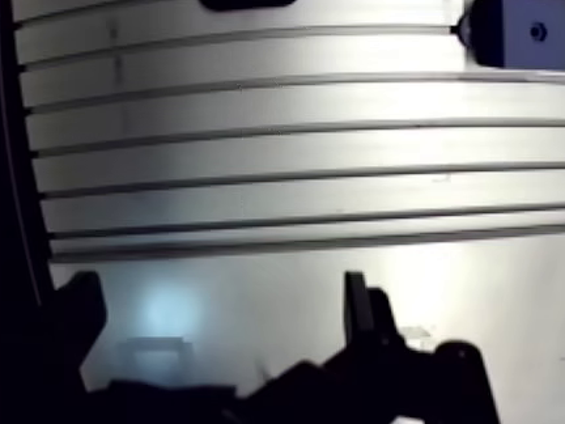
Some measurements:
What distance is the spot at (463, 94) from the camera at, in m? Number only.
0.496
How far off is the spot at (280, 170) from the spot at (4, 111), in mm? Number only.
322
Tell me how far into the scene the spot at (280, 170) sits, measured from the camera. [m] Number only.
0.527
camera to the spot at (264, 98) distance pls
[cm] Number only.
50.3
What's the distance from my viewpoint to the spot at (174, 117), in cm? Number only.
51.1
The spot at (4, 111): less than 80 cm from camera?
Yes.
